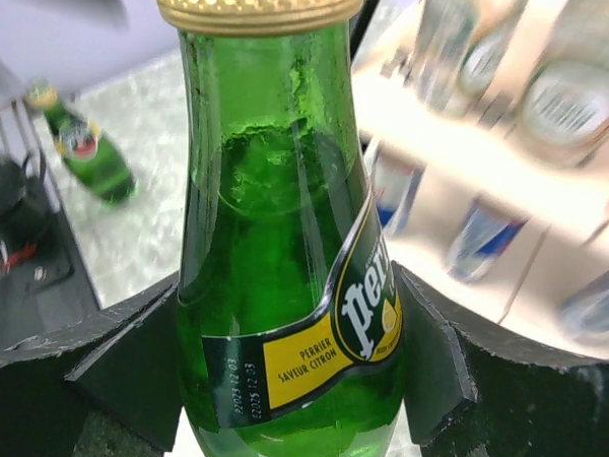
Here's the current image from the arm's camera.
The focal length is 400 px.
Quick one: the point at column 591, row 304 nearer the lens than the point at column 488, row 428? Format: JSON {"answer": false}
I'd like the distance from the camera to the point at column 391, row 327. [centimeters] Format: JSON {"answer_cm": 9.2}
Tell me whether the point at column 555, row 190 is closer to the camera than the point at column 381, row 319. Format: JSON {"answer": false}
Looking at this photo, is the point at column 565, row 319 or the point at column 589, row 123 farther from where the picture was taken? Format: JSON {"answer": "point at column 565, row 319"}
How much is the distance from the point at column 391, row 327 to the point at column 555, row 190 in centimeters? Format: JSON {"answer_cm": 24.9}
If I drew a straight line from the point at column 591, row 304 to the point at column 589, row 123, how long would it be in centimeters? Format: JSON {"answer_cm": 21.8}
